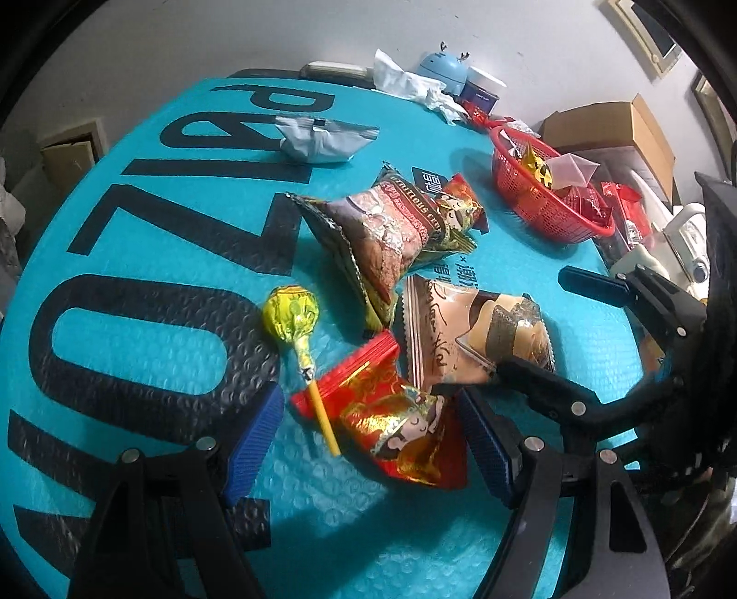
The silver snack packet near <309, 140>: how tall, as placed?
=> roughly 3.9 centimeters
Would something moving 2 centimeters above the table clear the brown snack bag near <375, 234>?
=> no
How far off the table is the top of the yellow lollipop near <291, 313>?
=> roughly 2.4 centimeters
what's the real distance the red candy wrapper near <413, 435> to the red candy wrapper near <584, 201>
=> roughly 27.6 centimeters
